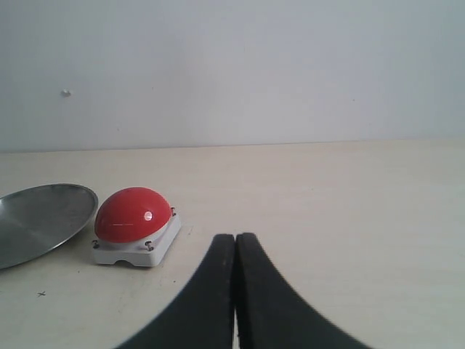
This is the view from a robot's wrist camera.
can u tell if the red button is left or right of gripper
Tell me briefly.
Looks like left.
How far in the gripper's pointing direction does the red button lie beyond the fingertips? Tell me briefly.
Around 25.8 cm forward.
